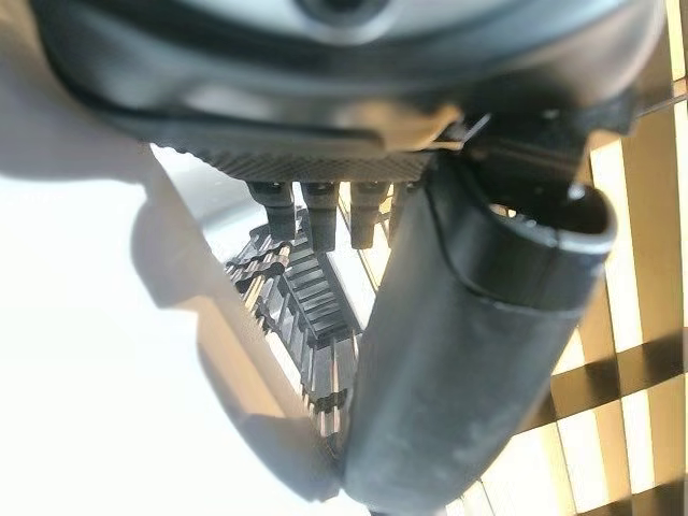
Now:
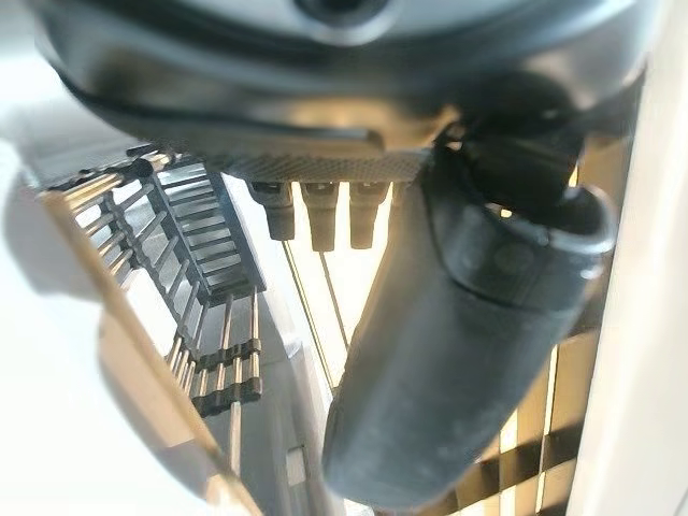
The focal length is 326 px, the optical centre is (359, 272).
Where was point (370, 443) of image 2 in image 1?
moved
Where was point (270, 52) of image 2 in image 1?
on the gripper
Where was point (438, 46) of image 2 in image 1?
on the gripper
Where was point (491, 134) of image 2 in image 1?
on the gripper
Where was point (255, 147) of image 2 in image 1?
on the gripper
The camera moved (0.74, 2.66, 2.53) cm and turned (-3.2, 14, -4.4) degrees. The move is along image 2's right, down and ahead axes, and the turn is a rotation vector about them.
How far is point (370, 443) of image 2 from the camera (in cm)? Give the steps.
Match in image 1: it moved, so can't triangulate
Depth by eye ≈ 7.5 cm
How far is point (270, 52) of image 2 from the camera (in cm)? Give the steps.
Match in image 1: it moves with the camera, so can't triangulate
Depth by eye ≈ 4.9 cm
